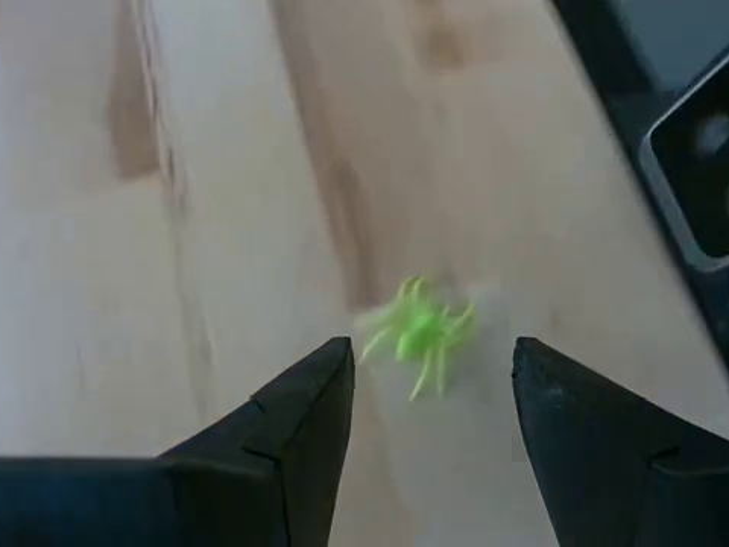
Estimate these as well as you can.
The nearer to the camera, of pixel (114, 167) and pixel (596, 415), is pixel (596, 415).
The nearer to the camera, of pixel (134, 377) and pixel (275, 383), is pixel (275, 383).
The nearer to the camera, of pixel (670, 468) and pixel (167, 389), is pixel (670, 468).
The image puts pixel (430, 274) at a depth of 14.2 centimetres.
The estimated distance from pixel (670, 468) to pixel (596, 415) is 1.5 centimetres.
